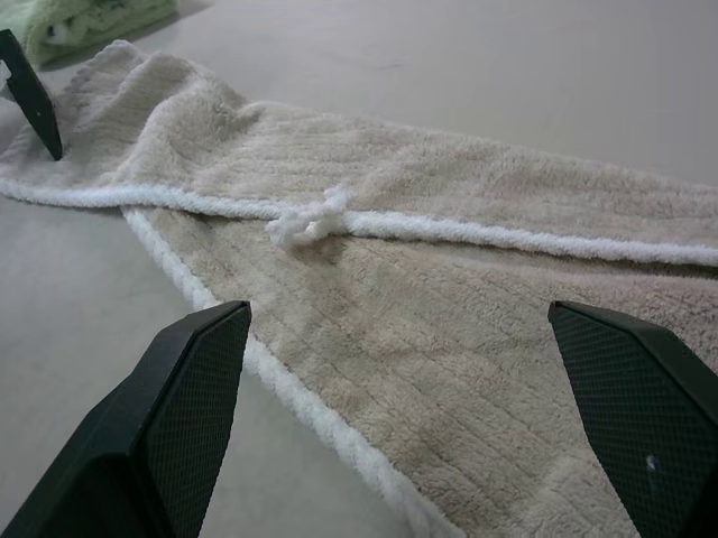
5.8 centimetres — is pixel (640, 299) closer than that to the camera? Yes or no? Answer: No.
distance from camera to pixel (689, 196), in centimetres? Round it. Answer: 16 centimetres.
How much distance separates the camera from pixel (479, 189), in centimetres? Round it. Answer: 18 centimetres.
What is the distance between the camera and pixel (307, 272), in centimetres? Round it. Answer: 17 centimetres.
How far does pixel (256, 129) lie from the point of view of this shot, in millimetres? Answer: 247 millimetres.
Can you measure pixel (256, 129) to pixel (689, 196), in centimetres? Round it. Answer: 20 centimetres.
